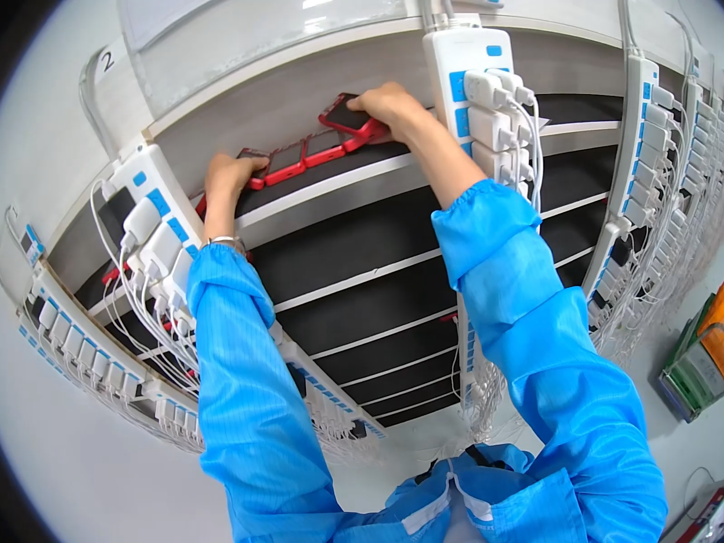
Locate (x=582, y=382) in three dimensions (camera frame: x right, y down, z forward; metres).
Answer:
(0.173, 0.090, 0.156)

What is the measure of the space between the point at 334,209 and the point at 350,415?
0.53 m

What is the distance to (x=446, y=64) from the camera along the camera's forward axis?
0.686 ft

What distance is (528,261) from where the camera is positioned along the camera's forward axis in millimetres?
205

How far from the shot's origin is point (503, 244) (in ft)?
0.69

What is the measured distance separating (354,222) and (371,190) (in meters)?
0.08

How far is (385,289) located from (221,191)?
0.39 metres

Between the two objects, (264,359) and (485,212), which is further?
(264,359)

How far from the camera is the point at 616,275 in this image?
459 millimetres

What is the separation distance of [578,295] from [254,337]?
1.030 feet

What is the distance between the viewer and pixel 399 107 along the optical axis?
252 millimetres

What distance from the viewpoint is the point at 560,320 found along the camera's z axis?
17.9cm

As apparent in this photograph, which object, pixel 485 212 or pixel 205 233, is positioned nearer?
pixel 485 212

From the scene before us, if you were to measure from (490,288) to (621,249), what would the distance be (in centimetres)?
50.9

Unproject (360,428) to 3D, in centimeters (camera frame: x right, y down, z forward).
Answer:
(-1.5, 45.8, 72.0)

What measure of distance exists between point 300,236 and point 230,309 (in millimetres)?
322

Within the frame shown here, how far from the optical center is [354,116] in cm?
35.7

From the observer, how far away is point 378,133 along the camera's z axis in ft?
1.08

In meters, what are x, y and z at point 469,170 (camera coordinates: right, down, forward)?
(0.099, -0.096, 0.235)

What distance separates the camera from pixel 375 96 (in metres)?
0.27
